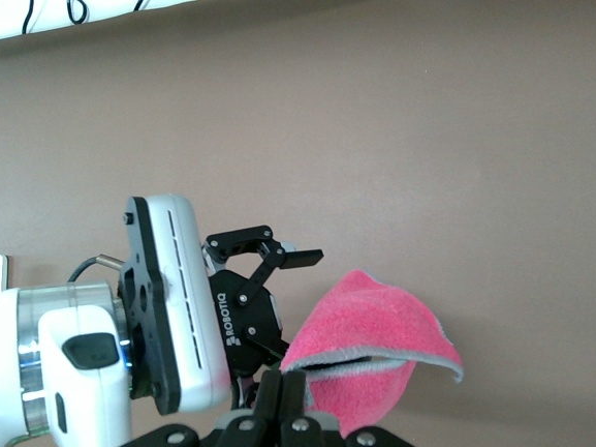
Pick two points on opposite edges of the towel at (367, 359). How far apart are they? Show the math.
Real size ≈ 6.5 cm
Opposite edges: (327, 293), (395, 404)
Size in the image = √((395 - 327)² + (404 - 293)²) = 130 px
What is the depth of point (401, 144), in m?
0.539
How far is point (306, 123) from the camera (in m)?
0.582
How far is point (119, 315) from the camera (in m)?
0.244
